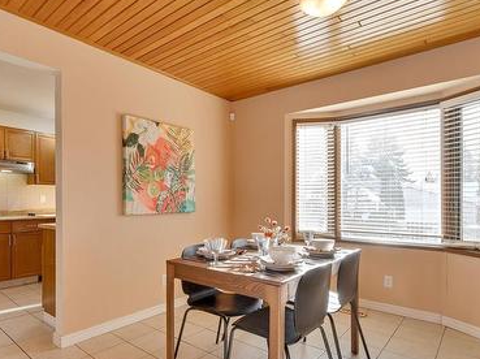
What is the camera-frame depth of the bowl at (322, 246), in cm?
233.4
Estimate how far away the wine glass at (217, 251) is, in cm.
215.6
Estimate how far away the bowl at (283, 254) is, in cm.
185.8
